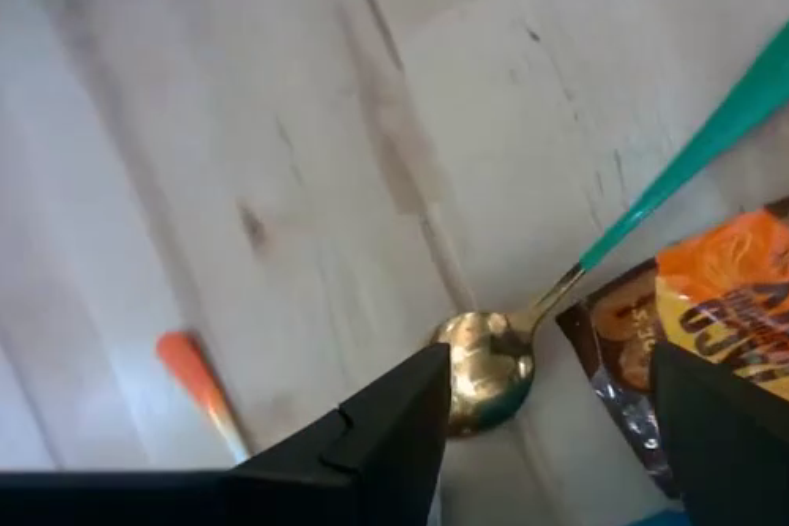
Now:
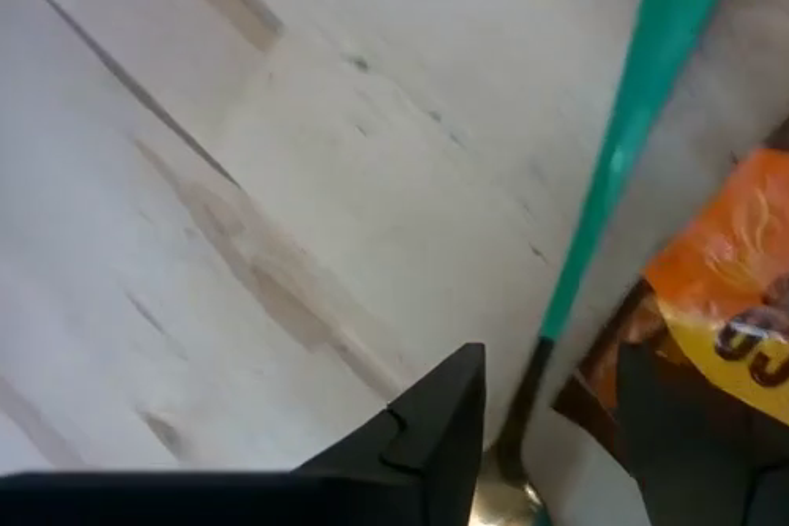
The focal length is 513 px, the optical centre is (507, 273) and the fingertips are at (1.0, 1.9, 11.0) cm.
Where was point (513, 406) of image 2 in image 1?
[540, 301]
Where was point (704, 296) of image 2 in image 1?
[687, 284]
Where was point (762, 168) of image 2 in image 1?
[757, 221]
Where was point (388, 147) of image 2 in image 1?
[527, 99]
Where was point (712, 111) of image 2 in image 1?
[742, 176]
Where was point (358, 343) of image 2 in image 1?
[440, 226]
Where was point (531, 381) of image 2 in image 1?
[556, 290]
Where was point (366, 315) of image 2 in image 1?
[456, 207]
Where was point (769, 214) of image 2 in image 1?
[749, 248]
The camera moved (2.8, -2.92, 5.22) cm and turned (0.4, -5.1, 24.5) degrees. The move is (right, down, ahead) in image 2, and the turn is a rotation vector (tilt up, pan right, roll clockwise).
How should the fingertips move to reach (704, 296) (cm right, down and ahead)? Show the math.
Same point in image 1: (687, 284)
Lens distortion: small
With the camera's turn undone = (687, 284) rotated by (-0.4, 5.1, -24.5) degrees = (727, 200)
Shift in y = 200 - 296 = -96 px
Pixels from centre = 200 - 273 = -73 px
Depth = (focal length × move down - pixels from centre × move ahead) / shift = (513 × (-2.92) - (-73) × 5.22) / (-96) = (-1497.96 - (-381.06)) / (-96) = -1116.9 / (-96) = 11.6 cm
Right of the camera = (x - centre x) × depth / focal length = (704 - 507) × 11.6 / 513 = 4.5 cm
Down from the camera = (y - centre y) × depth / focal length = (296 - 273) × 11.6 / 513 = 0.5 cm
From the fingertips = (right, down, depth) - fingertips = (4.5, 0.5, 11.6) - (1.0, 1.9, 11.0) = (3.5, -1.4, 0.6) cm
Between the fingers? maybe
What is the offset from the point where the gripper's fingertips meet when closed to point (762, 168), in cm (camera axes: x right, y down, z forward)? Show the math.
Same point in image 1: (757, 221)
Lens distortion: small
With the camera's turn undone = (757, 221) rotated by (-0.4, 5.1, -24.5) degrees = (768, 109)
Shift in y = 109 - 168 = -59 px
Pixels from centre = 109 - 273 = -164 px
Depth = (focal length × move down - pixels from centre × move ahead) / shift = (513 × (-2.92) - (-164) × 5.22) / (-59) = (-1497.96 - (-856.08)) / (-59) = -641.88 / (-59) = 10.9 cm
Right of the camera = (x - centre x) × depth / focal length = (762 - 507) × 10.9 / 513 = 5.4 cm
Down from the camera = (y - centre y) × depth / focal length = (168 - 273) × 10.9 / 513 = -2.2 cm
From the fingertips = (right, down, depth) - fingertips = (5.4, -2.2, 10.9) - (1.0, 1.9, 11.0) = (4.4, -4.1, -0.1) cm
Between the fingers? no
